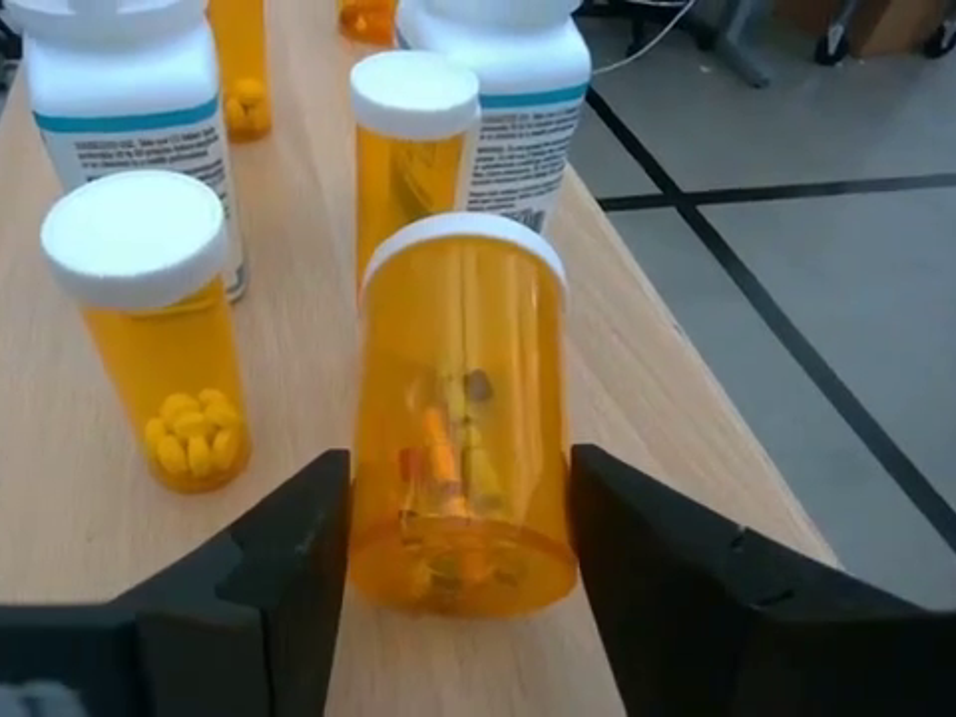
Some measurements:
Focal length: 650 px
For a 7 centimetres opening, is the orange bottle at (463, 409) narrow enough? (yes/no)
Yes
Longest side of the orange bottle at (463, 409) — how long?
6.8 centimetres
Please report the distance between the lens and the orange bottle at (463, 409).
9.8 centimetres
